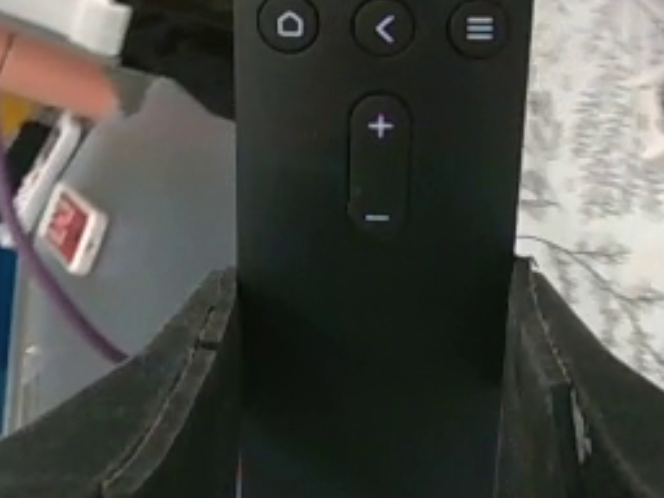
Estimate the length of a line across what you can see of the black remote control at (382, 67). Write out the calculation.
Real size ≈ 3.6 cm
Edges: (237, 67), (527, 67)
Size in the image = 527 - 237 = 290 px
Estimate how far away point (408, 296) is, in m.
0.14
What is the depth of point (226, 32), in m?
0.45
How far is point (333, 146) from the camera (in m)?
0.13
